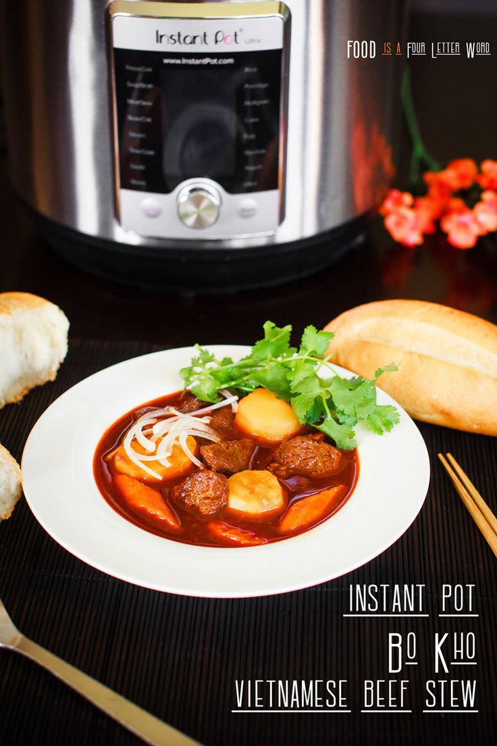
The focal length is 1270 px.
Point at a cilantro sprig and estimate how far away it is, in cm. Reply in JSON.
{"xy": [297, 382], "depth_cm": 88.8}
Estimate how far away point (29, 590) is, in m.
0.818
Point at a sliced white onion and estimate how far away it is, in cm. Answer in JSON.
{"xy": [171, 433], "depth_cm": 87.1}
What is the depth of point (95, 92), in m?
1.014
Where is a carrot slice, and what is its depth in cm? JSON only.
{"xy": [310, 509], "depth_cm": 82.0}
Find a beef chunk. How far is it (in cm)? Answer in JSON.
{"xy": [304, 459], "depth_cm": 84.3}
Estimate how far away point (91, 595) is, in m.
0.816
